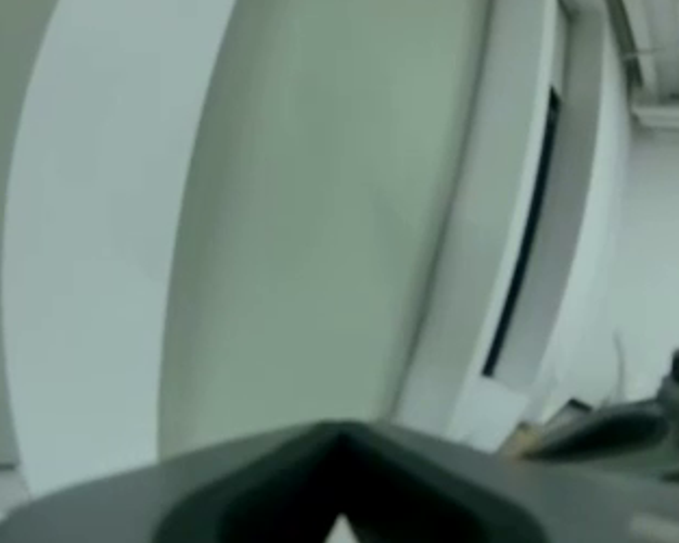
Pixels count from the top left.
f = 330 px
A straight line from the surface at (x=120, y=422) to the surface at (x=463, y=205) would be 964 mm long.
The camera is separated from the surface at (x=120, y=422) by 394 mm.
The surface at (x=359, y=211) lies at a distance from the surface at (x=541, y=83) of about 680 mm.
